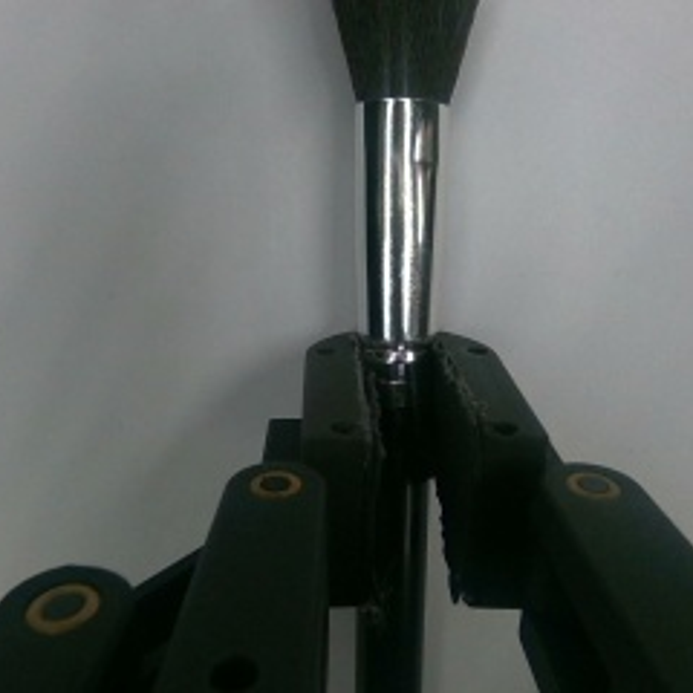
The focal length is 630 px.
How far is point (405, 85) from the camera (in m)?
0.079
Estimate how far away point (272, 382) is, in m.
0.115
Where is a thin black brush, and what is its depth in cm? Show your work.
Position in the image: (402, 36)
Edge pixels: (347, 51), (463, 51)
Apparent span = 463 - 347 = 116 px
Actual span ~ 1.5 cm
Distance = focal length * actual span / apparent span = 630 * 1.5 / 116 = 8.1 cm
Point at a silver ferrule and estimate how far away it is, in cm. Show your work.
Position in the image: (402, 122)
Edge pixels: (402, 99), (402, 362)
Apparent span = 362 - 99 = 263 px
Actual span ~ 3.4 cm
Distance = focal length * actual span / apparent span = 630 * 3.4 / 263 = 8.1 cm
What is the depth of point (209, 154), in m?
0.109
